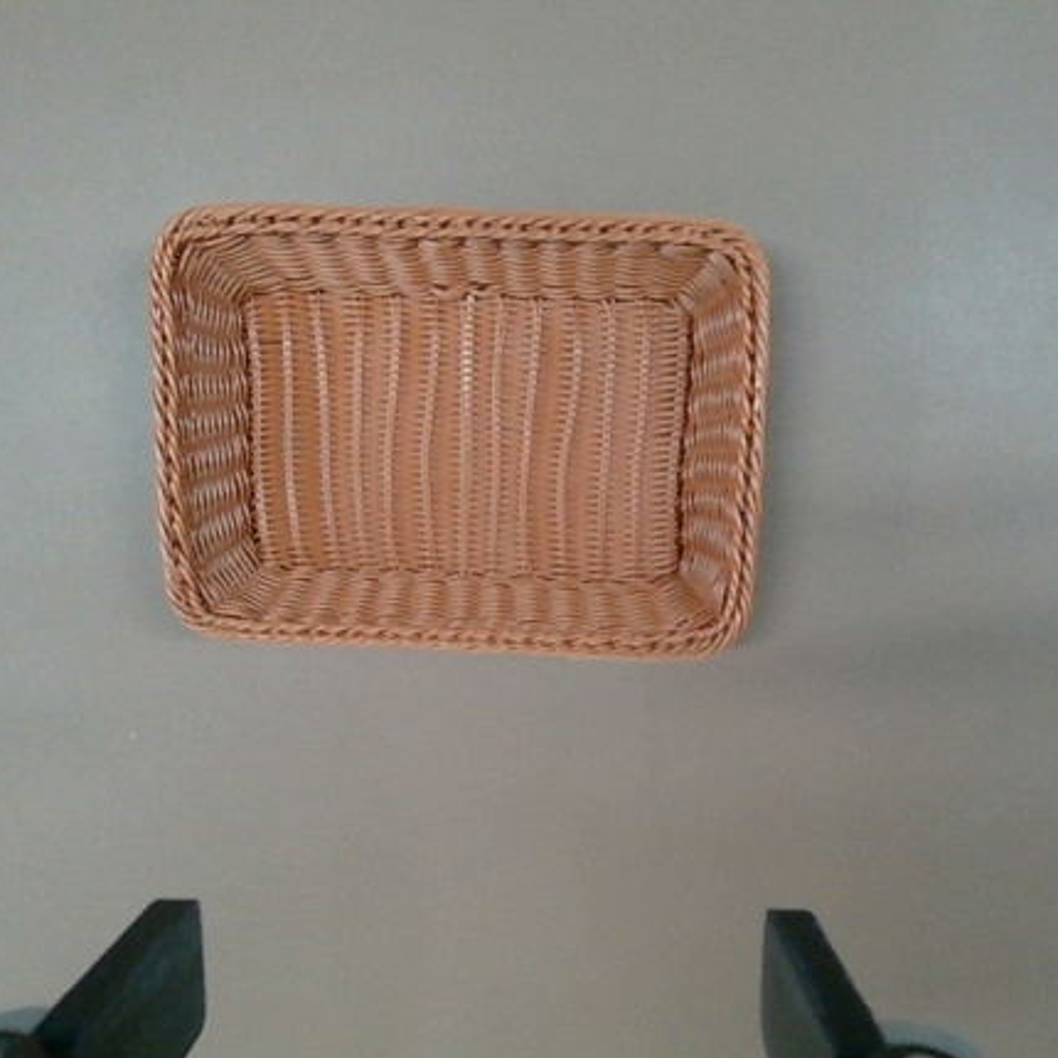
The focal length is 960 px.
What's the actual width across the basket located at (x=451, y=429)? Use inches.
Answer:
About 9.5 inches, judging by the image.
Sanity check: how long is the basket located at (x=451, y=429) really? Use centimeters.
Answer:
About 34.1 centimeters, I think.
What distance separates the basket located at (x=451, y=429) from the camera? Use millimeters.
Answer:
I'd estimate 594 millimeters.
